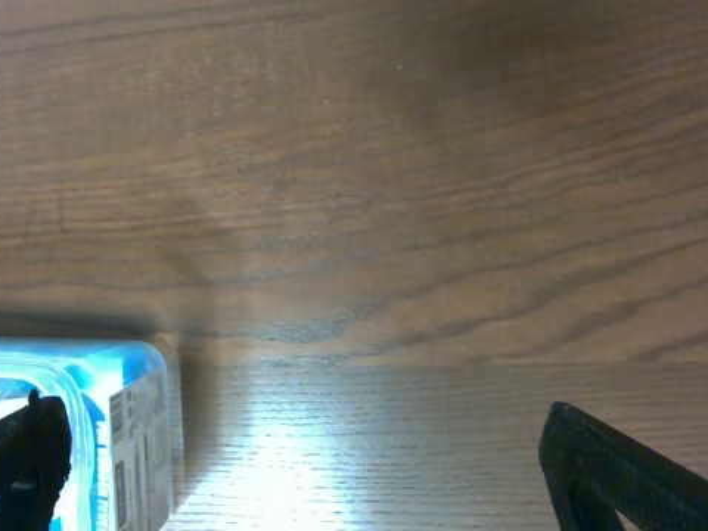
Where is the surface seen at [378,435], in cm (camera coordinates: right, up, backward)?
(1.2, -9.2, -26.0)

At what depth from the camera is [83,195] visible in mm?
275

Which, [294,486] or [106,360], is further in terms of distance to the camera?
[294,486]

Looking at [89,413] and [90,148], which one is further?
[90,148]

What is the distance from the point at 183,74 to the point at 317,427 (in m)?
0.214

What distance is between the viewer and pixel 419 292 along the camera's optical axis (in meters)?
0.255

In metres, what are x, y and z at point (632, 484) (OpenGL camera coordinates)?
(0.041, -0.033, -0.075)

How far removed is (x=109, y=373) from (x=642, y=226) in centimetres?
26.2

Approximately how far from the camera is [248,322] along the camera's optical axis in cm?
26.6

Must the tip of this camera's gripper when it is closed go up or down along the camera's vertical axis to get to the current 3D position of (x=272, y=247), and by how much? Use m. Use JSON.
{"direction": "up", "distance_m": 0.045}

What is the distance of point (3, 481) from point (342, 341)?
7.75 inches

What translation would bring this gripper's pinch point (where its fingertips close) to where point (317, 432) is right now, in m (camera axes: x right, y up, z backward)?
(-0.010, -0.058, -0.170)

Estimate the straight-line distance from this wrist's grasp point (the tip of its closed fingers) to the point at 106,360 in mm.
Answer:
160

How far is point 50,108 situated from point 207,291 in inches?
5.98

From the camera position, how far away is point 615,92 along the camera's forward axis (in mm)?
242

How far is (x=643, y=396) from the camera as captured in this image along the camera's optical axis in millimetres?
245

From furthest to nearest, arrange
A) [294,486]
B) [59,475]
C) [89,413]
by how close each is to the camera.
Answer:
[294,486] → [89,413] → [59,475]

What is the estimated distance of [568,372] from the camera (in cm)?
24.9

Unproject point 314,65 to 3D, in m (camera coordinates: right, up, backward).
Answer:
(-0.022, 0.108, -0.257)

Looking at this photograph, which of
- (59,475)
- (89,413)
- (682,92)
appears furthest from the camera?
(682,92)

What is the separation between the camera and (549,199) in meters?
0.247

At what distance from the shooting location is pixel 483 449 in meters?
0.254

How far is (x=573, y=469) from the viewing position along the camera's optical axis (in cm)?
9.0

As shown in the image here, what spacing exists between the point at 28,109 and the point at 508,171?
0.937ft

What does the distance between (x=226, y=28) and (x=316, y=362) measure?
0.193 metres

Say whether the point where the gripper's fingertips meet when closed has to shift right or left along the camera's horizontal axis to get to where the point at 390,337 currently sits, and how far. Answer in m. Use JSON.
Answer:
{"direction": "right", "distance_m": 0.029}
